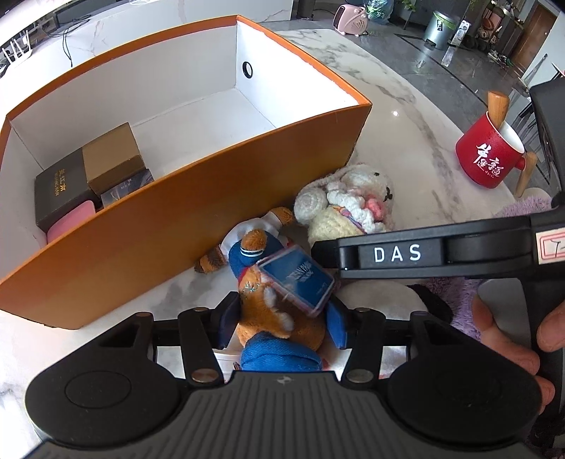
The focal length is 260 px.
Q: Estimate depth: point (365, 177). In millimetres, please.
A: 204 millimetres.
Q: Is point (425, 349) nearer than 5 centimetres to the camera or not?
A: No.
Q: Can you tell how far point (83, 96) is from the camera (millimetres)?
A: 192 millimetres.
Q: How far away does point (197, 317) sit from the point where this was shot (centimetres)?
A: 9.3 centimetres.
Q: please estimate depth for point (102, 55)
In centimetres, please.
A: 17.1 centimetres.
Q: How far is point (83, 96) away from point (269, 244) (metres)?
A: 0.260 metres.
